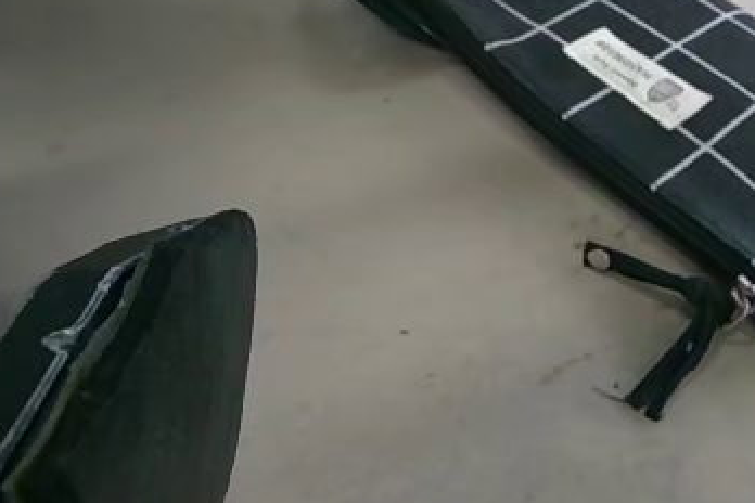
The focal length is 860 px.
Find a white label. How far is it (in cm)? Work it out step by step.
Pixel: (636, 79)
Edge pixels: (578, 41), (691, 114)
Size in pixels = √((691 - 578)² + (114 - 41)²) = 135 px
Real size ≈ 5.0 cm
Depth = focal length × real size / size in pixels = 860 × 5.0 / 135 = 31.9 cm
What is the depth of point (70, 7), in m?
0.33
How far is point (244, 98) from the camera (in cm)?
29.1
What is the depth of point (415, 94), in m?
0.30
